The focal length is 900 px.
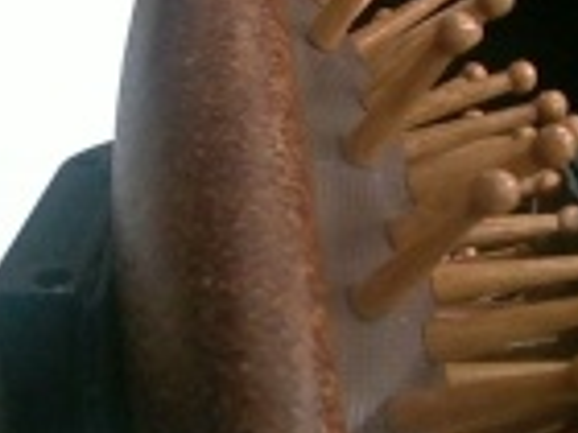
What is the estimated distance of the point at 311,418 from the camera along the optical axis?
0.214 feet

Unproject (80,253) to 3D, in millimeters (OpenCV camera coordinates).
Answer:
(-19, 3, 83)

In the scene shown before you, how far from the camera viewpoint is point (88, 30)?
432 mm

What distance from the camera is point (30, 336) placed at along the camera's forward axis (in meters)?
0.077

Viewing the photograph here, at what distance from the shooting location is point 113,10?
1.487ft

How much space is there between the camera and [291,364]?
2.60 inches

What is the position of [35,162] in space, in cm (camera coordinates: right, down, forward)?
(-10.2, -2.2, 35.5)

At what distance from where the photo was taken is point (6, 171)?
34.2 centimetres

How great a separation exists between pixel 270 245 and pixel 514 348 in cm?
3.2

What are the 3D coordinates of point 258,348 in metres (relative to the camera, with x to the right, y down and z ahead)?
(-0.002, 0.010, 0.066)

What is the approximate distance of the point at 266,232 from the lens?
0.069 m

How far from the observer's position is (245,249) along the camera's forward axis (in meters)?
0.068

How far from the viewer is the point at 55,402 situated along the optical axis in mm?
79
